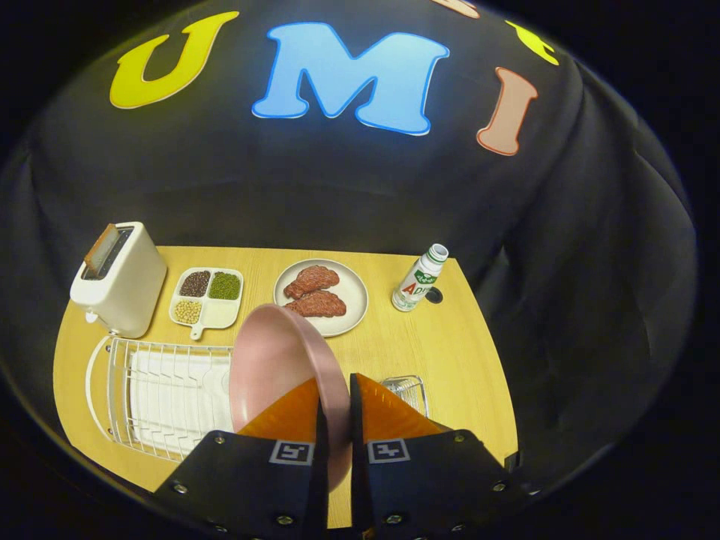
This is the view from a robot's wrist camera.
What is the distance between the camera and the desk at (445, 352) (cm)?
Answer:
approx. 50.5 centimetres
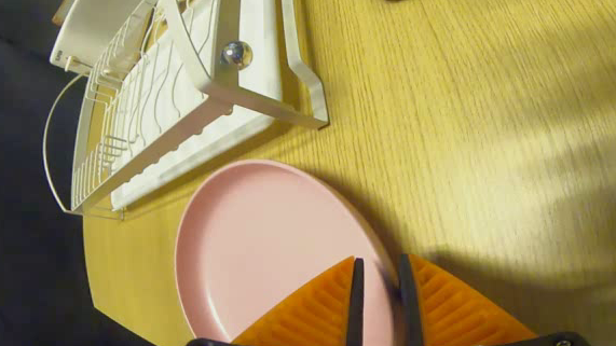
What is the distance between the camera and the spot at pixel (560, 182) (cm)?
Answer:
approx. 12.4 centimetres
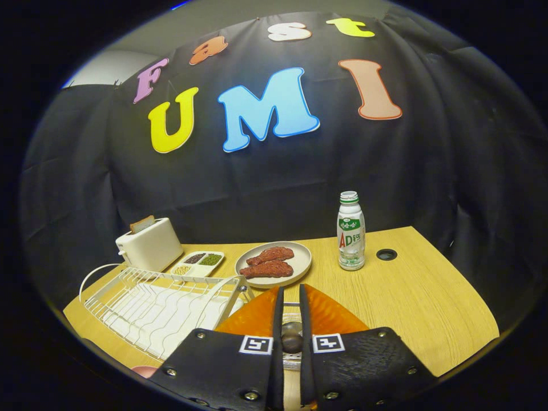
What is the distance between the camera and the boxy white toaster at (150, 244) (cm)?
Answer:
approx. 48.9 centimetres
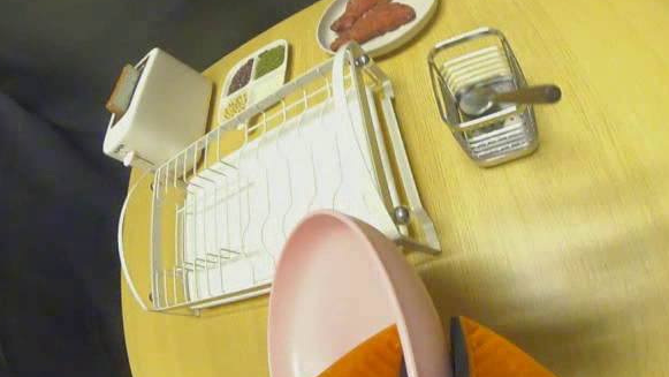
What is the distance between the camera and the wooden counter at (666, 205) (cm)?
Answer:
approx. 22.3 centimetres
